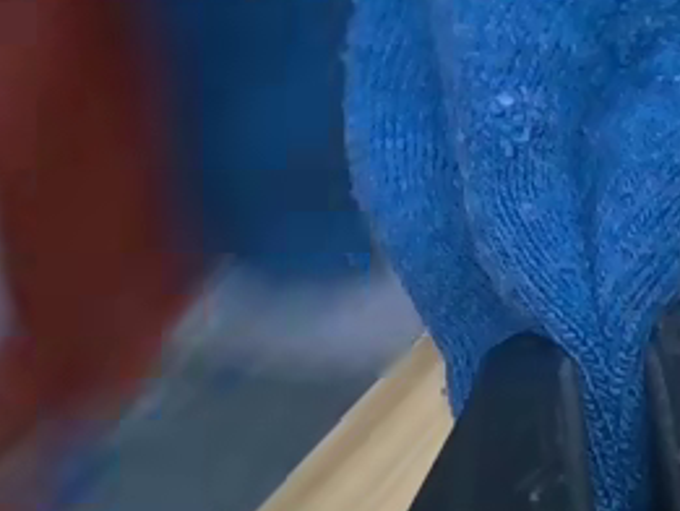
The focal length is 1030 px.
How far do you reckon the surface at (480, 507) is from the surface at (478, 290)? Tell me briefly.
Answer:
Approximately 35 millimeters.
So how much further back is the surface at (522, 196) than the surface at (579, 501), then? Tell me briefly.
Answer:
Estimated 25 millimeters.
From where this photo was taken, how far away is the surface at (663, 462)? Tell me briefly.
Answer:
Depth: 69 millimeters.
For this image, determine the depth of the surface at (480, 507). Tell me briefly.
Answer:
That's 68 millimeters.
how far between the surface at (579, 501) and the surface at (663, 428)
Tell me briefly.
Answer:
Somewhere around 9 millimeters.
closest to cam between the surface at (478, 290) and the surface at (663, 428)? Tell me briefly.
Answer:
The surface at (663, 428) is the nearer one.
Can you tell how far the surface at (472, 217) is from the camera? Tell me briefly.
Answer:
The camera is 98 millimeters from the surface at (472, 217).
